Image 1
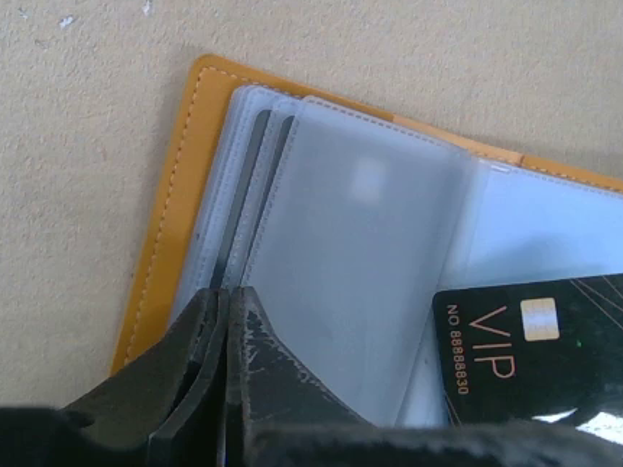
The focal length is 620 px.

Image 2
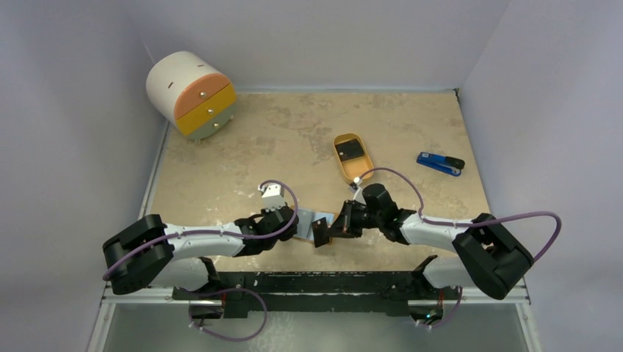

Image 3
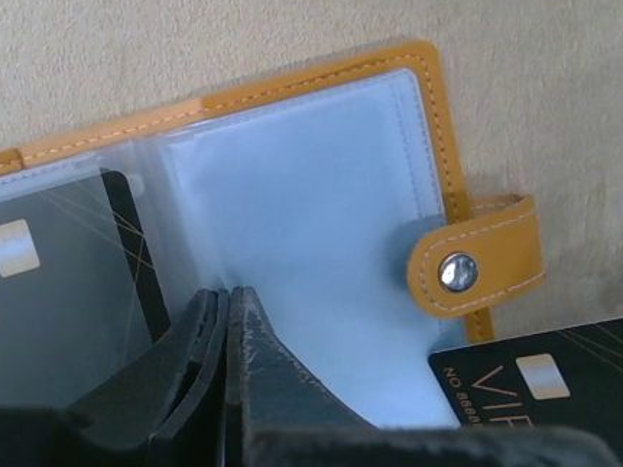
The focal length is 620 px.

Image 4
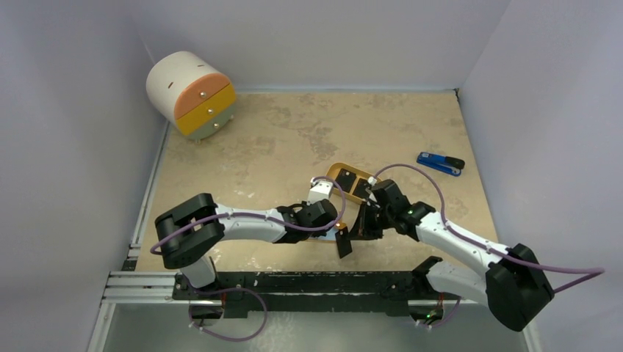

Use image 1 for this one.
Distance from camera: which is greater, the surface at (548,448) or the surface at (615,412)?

the surface at (615,412)

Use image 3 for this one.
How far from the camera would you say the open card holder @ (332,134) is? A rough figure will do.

151 mm

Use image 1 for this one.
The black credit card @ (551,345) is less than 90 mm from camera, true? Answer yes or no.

no

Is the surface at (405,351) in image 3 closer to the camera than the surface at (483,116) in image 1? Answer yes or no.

yes

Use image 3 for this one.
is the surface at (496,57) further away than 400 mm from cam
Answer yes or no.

no

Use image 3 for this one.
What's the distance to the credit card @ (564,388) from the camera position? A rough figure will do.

142 mm

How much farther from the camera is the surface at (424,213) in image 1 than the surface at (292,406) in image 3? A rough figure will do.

90 mm

